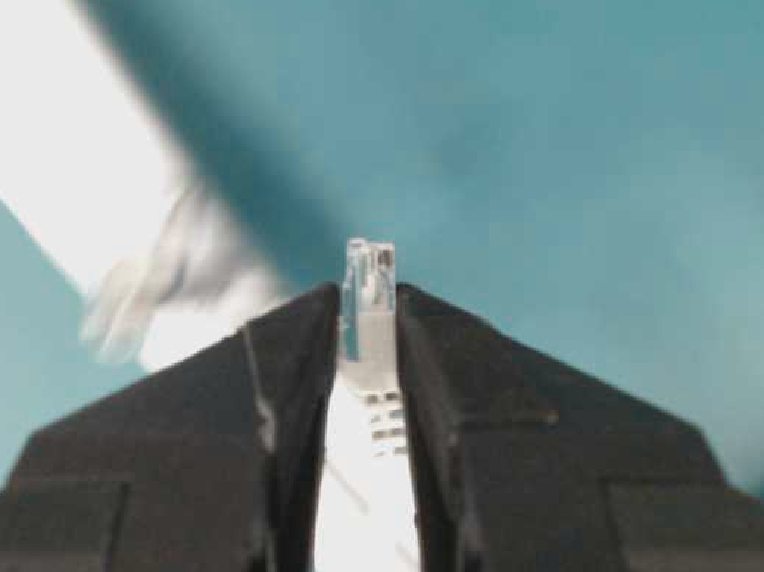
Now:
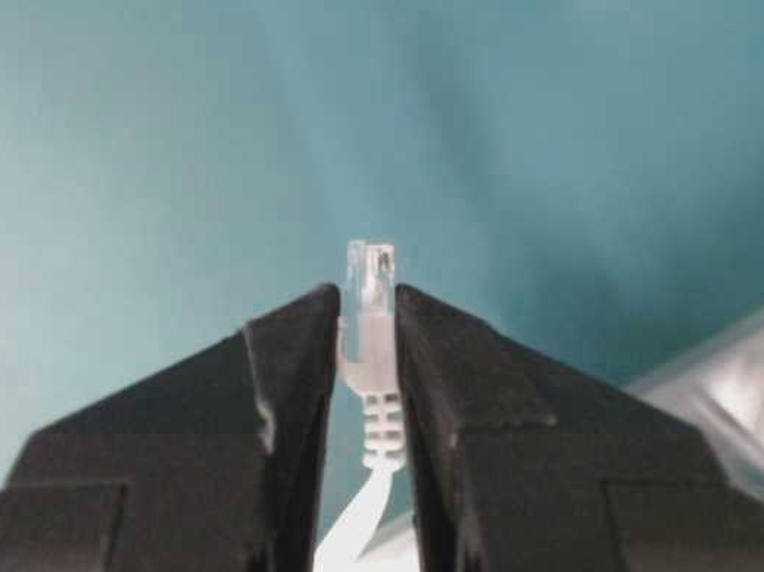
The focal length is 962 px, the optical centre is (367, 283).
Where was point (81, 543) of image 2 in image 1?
on the gripper
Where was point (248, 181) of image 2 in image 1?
out of view
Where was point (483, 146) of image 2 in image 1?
out of view
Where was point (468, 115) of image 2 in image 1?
out of view
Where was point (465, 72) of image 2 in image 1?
out of view
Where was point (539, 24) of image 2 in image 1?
out of view
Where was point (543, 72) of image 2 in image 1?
out of view
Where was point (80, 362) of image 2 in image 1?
out of view
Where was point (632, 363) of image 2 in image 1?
out of view
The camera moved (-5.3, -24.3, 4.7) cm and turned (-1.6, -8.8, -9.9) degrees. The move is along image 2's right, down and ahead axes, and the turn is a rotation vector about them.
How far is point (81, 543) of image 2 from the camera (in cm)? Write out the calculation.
In image 1: it moves with the camera, so can't triangulate
Depth ~ 7.1 cm
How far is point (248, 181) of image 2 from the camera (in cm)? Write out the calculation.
In image 1: out of view, so can't triangulate
Depth ~ 21.3 cm
